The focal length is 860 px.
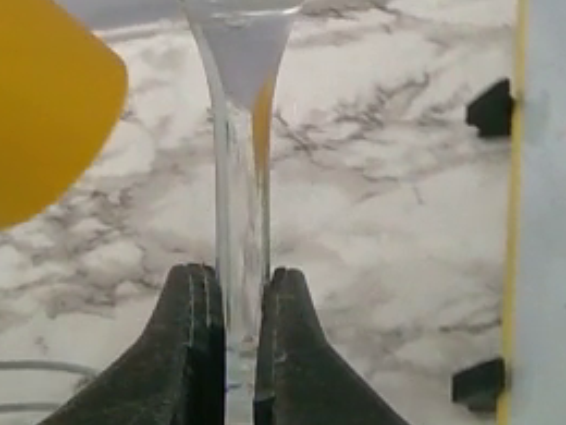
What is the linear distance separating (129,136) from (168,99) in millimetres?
37

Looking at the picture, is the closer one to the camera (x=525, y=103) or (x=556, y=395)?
(x=556, y=395)

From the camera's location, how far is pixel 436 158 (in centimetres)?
46.7

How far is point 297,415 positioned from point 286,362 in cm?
1.5

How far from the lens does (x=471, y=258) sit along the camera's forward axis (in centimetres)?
42.4

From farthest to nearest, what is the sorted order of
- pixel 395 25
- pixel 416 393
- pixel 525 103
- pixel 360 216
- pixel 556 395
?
pixel 395 25 > pixel 360 216 > pixel 525 103 > pixel 416 393 > pixel 556 395

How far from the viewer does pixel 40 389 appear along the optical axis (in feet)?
1.605

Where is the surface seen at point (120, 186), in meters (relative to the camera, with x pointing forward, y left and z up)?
(0.557, 0.106, 0.017)

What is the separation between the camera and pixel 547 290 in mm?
341

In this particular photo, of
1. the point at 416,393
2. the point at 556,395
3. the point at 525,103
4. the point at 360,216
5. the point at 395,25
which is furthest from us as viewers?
the point at 395,25

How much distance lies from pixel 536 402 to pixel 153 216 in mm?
278

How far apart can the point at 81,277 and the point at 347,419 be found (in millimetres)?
463

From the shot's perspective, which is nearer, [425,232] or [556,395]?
[556,395]

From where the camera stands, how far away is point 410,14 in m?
0.538

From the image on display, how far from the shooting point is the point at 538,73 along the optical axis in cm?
42.0

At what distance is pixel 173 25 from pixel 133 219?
0.572 feet

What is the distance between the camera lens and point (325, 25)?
0.564m

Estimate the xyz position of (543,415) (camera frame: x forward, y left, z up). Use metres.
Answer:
(0.316, -0.095, -0.074)

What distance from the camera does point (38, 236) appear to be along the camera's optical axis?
56.2cm

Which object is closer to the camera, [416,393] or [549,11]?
[416,393]

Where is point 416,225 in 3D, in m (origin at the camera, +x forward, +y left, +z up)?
(0.448, -0.070, -0.007)

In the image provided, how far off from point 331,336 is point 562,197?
13.9 centimetres

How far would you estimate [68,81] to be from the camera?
281mm
